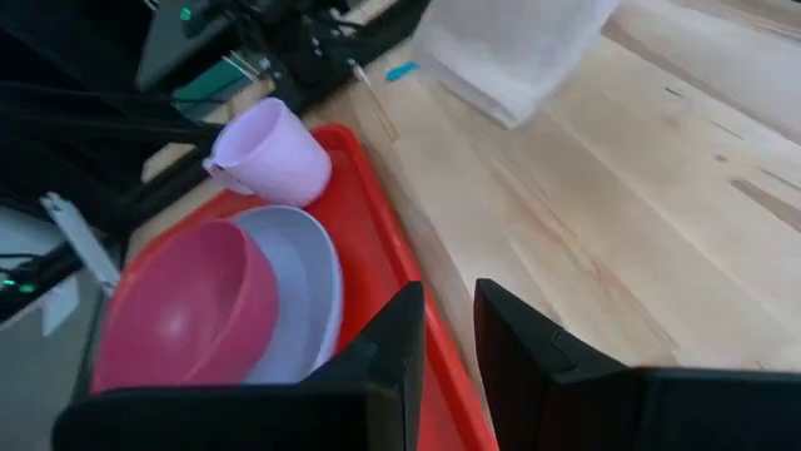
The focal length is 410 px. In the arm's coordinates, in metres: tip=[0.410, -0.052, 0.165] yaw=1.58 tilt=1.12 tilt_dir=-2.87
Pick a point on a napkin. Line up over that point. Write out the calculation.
Napkin: pixel (513, 51)
Where the gripper would land: (575, 432)
Error right in the picture ≈ 0.033 m (measured parallel to the ground, though from here the point appears left of the landing spot)
Error up in the picture ≈ 0.192 m
Picture right, in the arm's axes = (cos(yaw), sin(yaw)) = (cos(1.58), sin(1.58)) = (-0.009, 1.000)
Picture up, in the arm's axes = (-sin(yaw), cos(yaw)) = (-1.000, -0.009)
Move = error right × picture right + error up × picture up = 0.033 × (-0.009, 1.000) + 0.192 × (-1.000, -0.009) = (-0.192, 0.031) m
New position = tip + move = (0.410, -0.052) + (-0.192, 0.031) = (0.218, -0.021) m
Distance to move = √((-0.192)² + 0.031²) = 0.194 m
Lined up to begin with (within 0.02 m)? 0.194 ≥ 0.02, so no
